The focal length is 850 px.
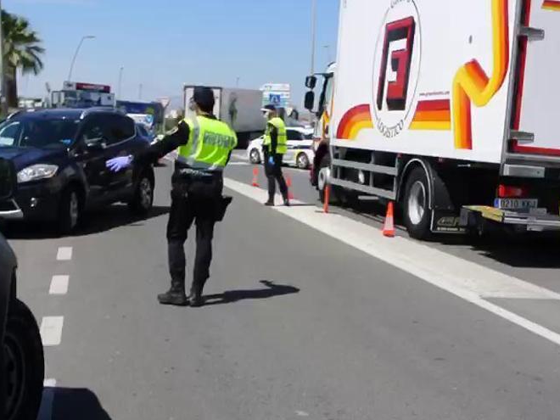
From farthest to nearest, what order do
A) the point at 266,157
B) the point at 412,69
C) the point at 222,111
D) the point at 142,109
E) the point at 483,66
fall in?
the point at 142,109, the point at 222,111, the point at 266,157, the point at 412,69, the point at 483,66

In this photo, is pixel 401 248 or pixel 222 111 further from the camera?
pixel 222 111

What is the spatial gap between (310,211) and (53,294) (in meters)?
8.26

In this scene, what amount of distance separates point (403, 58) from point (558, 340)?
22.6ft

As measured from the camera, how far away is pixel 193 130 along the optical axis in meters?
7.30

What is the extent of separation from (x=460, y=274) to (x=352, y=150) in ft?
21.7

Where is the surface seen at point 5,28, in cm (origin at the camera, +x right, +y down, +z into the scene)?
(-1572, -1040, 4834)

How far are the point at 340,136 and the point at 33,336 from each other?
39.4 ft

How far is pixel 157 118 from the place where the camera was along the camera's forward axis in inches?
2384

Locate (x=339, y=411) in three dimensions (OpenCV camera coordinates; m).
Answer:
(0.34, 1.15, 4.82)

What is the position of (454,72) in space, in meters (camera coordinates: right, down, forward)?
(2.25, -1.77, 10.93)

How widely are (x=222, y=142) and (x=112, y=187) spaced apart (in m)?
6.05

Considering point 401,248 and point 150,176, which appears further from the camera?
point 150,176

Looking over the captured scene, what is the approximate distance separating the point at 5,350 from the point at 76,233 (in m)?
8.23

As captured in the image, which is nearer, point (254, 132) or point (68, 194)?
point (68, 194)

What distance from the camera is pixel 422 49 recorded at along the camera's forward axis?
1197cm

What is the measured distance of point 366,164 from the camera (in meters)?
14.6

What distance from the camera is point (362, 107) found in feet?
47.7

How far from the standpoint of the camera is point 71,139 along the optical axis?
40.1 ft

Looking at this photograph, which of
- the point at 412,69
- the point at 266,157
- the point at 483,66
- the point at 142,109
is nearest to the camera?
the point at 483,66

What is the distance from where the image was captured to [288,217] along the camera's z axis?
48.0ft

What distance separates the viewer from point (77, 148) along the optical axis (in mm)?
12149

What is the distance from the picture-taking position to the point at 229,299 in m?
7.76
